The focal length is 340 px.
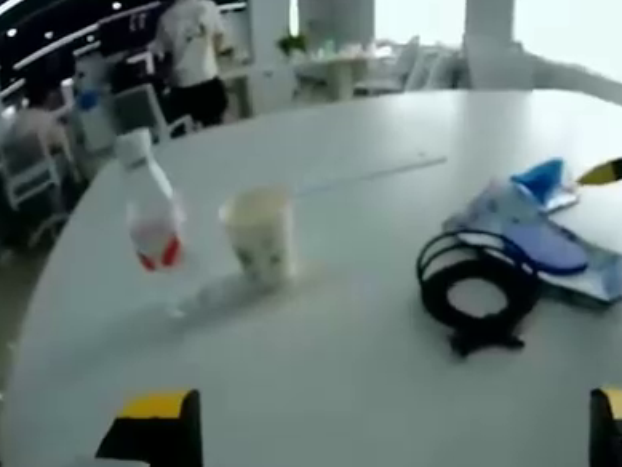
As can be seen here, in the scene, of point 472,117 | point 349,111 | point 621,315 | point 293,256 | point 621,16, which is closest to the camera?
point 621,315

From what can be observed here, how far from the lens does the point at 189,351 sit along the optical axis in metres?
0.28

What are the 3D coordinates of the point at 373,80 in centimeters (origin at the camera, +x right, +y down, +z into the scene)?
(49.1, -135.5, 275.5)

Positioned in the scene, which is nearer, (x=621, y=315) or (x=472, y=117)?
(x=621, y=315)

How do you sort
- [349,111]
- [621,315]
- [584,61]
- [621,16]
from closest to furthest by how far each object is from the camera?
[621,315], [349,111], [621,16], [584,61]

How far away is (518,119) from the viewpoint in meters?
0.80

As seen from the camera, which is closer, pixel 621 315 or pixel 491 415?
pixel 491 415

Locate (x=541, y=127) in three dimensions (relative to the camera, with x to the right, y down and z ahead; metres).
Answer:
(0.603, -0.304, 0.731)

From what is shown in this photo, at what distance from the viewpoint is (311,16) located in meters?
5.35

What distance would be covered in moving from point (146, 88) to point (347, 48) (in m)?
2.18

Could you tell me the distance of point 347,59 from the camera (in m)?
3.06

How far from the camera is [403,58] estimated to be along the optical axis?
2.56 meters

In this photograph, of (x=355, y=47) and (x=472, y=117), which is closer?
(x=472, y=117)

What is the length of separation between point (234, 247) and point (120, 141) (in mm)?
140

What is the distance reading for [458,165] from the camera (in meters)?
0.53

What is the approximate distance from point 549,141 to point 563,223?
0.41 m

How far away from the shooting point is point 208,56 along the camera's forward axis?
220.3cm

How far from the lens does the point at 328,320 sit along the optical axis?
0.28 meters

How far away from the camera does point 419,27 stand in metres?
3.21

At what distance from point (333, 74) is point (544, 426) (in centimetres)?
356.4

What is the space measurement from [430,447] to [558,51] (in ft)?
8.97

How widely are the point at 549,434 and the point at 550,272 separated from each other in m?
0.17

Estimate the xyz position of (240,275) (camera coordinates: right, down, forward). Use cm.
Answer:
(-7.6, 4.4, 35.5)
